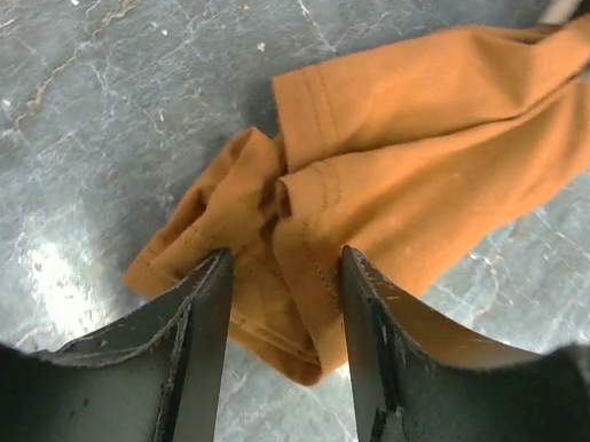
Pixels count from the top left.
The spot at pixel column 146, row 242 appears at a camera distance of 0.151 m.
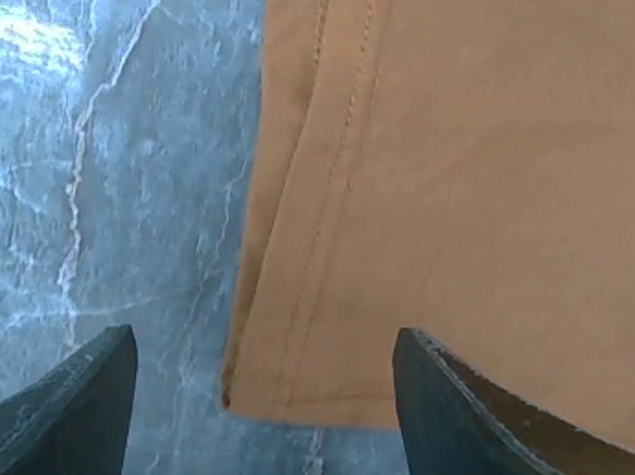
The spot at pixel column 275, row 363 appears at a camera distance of 0.185 m.
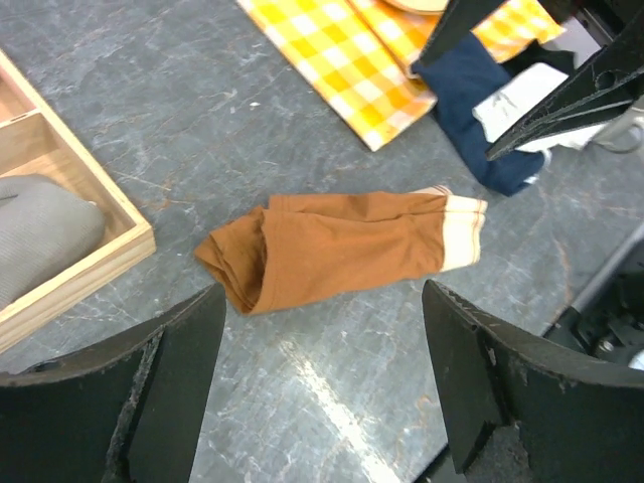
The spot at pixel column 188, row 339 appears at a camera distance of 0.110 m.
